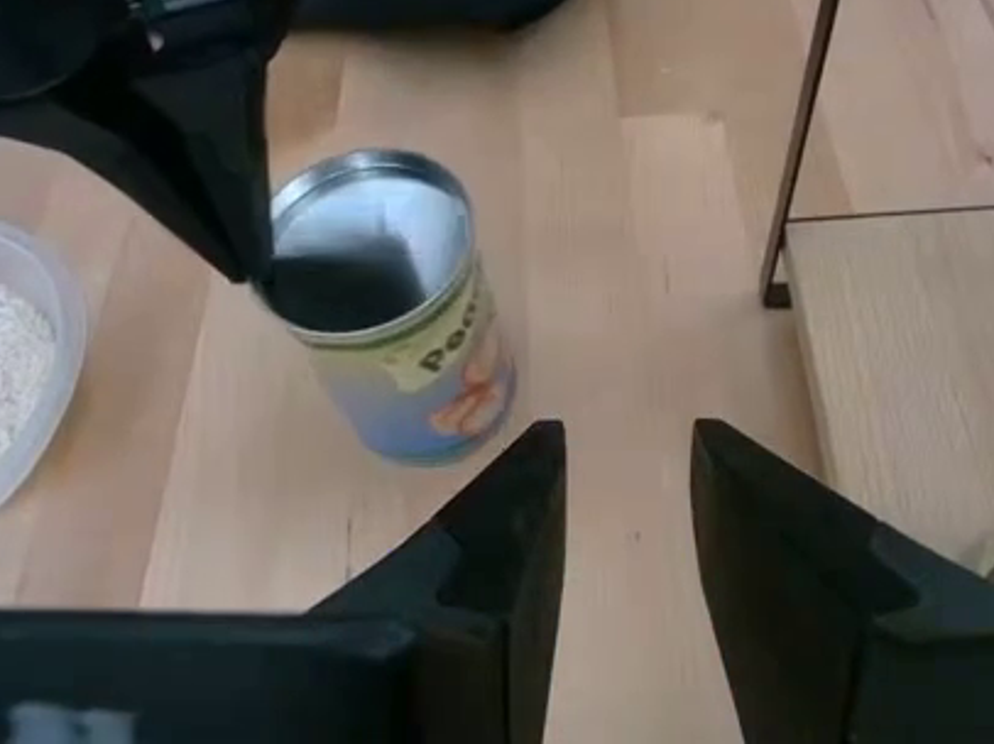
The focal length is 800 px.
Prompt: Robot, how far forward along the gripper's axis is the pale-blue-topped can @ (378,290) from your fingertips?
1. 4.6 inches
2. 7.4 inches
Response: 1.

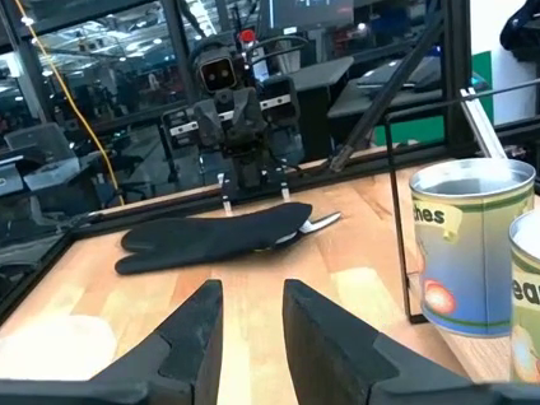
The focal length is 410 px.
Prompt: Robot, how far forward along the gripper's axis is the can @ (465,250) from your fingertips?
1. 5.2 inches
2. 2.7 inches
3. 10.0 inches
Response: 1.

